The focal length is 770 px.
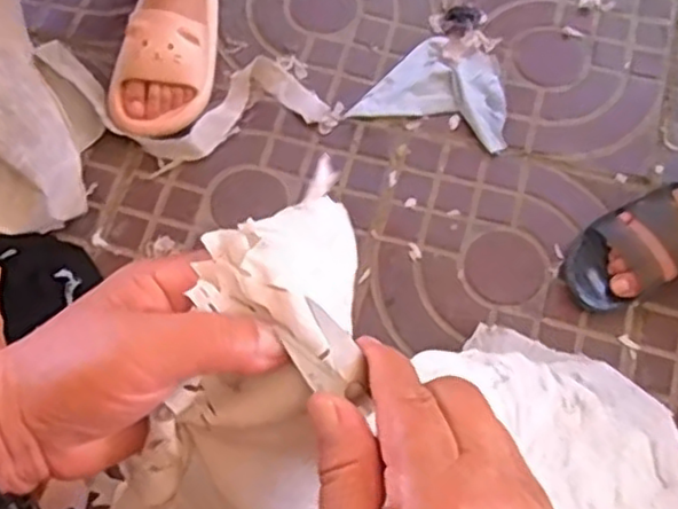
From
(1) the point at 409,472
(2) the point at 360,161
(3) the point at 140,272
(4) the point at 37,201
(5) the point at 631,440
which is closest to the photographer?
(1) the point at 409,472

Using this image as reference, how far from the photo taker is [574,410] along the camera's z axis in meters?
0.640

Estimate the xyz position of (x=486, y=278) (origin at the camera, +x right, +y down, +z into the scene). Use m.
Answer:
(0.172, 0.027, 0.902)

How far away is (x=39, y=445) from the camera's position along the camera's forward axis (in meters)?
0.307

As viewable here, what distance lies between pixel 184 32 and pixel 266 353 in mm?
724

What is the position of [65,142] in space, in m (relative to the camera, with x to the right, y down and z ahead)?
(-0.306, -0.125, 0.870)

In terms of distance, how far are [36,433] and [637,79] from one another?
934mm

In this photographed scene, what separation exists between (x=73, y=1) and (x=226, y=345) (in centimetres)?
92.3

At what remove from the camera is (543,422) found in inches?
21.64

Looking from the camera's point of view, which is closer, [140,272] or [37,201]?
[140,272]

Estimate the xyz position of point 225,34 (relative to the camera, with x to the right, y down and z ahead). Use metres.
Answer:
(-0.152, -0.292, 1.031)

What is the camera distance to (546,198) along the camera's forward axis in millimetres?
942

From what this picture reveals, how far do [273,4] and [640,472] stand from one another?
75.4 cm

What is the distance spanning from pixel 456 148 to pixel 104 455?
0.730m

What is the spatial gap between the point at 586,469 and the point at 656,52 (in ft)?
2.210

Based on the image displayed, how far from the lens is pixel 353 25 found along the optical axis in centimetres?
104.9

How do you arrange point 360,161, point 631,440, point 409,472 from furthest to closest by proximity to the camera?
point 360,161 > point 631,440 > point 409,472

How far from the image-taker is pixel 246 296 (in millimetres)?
317

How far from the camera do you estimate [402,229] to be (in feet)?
3.032

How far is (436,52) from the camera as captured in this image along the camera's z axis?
1.032m

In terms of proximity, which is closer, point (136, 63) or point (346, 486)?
point (346, 486)

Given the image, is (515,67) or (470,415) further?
(515,67)

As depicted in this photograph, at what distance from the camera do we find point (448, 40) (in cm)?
104.1
